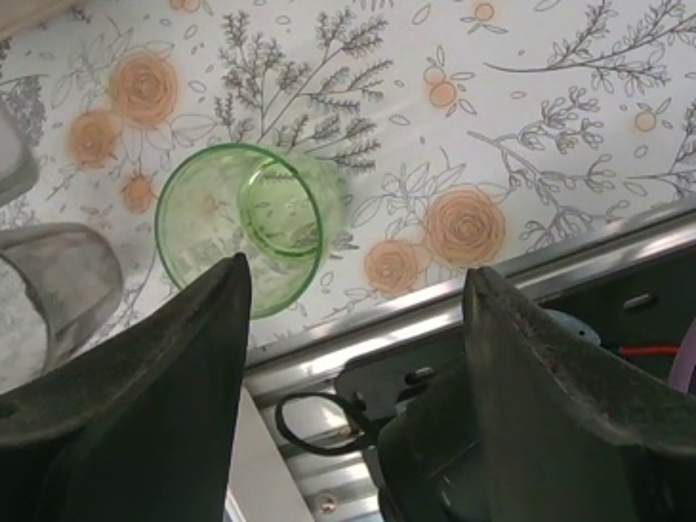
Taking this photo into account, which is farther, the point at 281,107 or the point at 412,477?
the point at 281,107

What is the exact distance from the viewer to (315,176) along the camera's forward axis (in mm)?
334

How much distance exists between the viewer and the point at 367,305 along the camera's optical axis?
38.5 centimetres

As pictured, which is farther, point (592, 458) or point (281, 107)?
point (281, 107)

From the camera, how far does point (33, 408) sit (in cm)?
7.8

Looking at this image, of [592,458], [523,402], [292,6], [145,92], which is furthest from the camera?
[145,92]

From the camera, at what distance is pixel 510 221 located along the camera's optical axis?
35.9cm

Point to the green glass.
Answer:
[241,229]

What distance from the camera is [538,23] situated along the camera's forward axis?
1.098 feet

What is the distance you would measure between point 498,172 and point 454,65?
5.5 cm

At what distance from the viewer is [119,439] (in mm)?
74

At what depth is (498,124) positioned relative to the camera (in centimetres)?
34.9

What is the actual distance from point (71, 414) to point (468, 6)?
30.8 cm

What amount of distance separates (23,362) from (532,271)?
23.5 centimetres

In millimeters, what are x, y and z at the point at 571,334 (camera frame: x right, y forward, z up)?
(31, 106, -10)

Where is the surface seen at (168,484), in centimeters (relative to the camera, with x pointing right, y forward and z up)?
(-2.1, 9.3, -2.7)

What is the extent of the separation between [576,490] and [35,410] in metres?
0.054

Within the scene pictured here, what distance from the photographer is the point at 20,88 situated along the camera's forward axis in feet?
1.328
